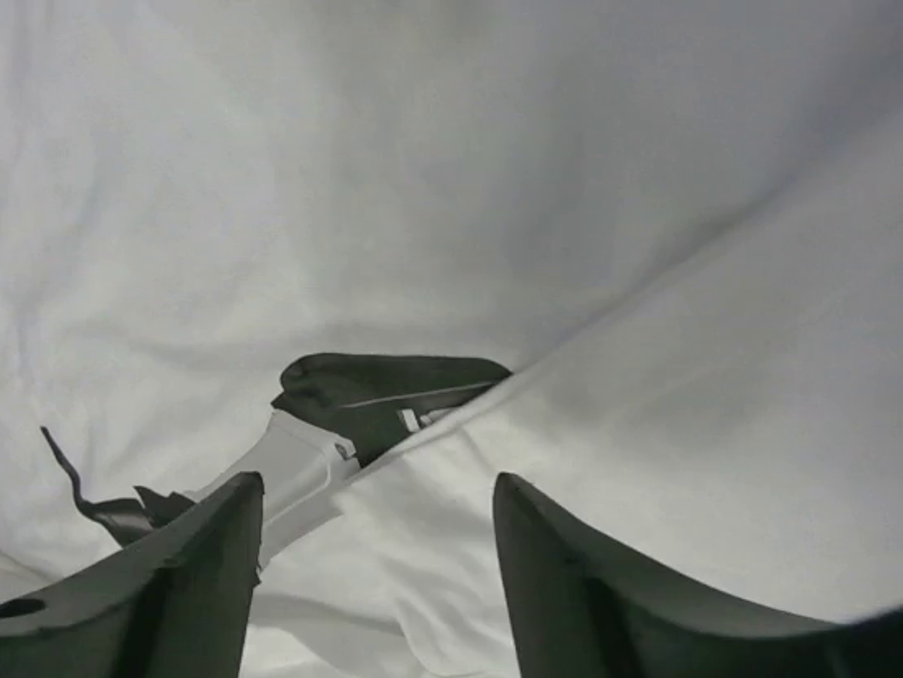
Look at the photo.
Q: how far from the white cloth seen at x=127, y=206 are the gripper tips right now
A: approx. 11.7 cm
